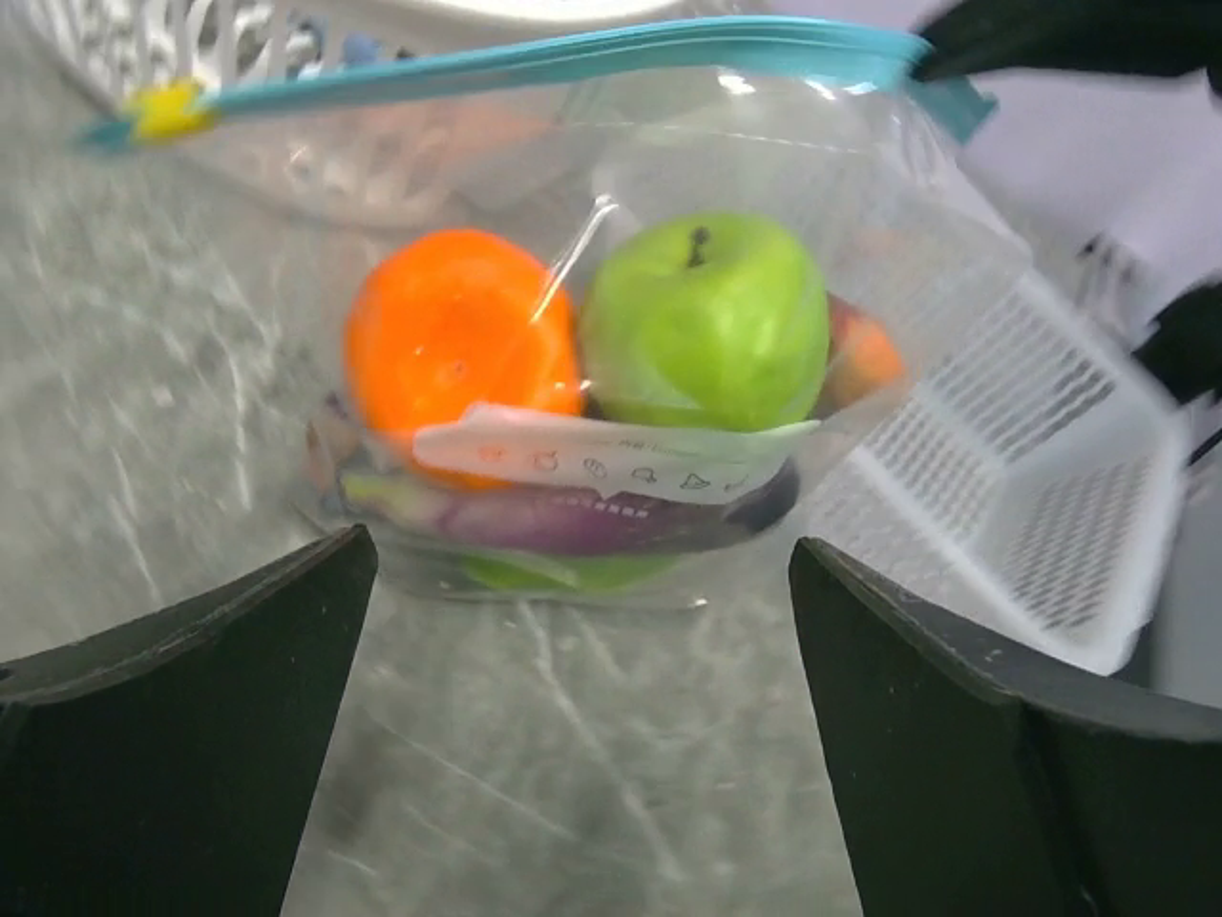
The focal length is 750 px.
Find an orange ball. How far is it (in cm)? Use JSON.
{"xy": [461, 319], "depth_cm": 22.4}
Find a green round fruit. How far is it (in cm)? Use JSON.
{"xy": [707, 323], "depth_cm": 20.7}
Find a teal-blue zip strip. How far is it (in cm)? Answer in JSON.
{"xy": [778, 46], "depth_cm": 17.5}
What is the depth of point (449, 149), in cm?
38.0
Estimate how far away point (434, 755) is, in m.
0.304
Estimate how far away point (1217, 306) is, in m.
0.542
